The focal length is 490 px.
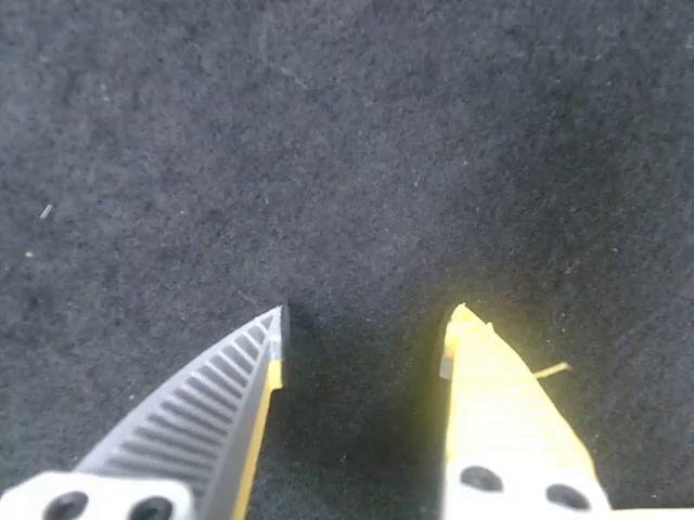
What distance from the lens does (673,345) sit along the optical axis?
5.32 inches

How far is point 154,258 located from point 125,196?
1.6 cm

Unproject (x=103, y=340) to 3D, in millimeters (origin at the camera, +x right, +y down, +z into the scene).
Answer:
(-58, 22, 124)

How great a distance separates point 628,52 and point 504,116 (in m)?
0.034

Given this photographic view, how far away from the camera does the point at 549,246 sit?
128 mm

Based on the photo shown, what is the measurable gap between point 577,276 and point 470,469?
7.5 cm

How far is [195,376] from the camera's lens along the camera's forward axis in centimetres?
9.6

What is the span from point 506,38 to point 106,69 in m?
0.093

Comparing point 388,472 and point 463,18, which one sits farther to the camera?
point 388,472

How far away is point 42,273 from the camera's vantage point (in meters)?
0.120

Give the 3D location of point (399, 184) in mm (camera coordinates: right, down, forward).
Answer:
(16, -17, 122)

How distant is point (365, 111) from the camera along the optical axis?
118 millimetres

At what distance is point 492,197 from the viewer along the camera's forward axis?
0.125 m

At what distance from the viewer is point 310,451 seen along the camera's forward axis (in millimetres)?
135

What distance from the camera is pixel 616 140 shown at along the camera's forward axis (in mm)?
124

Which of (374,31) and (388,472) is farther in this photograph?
(388,472)

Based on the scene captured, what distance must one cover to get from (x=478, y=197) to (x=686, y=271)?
0.061m

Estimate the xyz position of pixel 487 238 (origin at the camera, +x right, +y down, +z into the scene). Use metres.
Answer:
(0.039, -0.004, 0.127)

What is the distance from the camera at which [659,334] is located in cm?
13.4

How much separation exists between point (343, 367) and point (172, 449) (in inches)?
2.31

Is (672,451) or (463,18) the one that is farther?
(672,451)
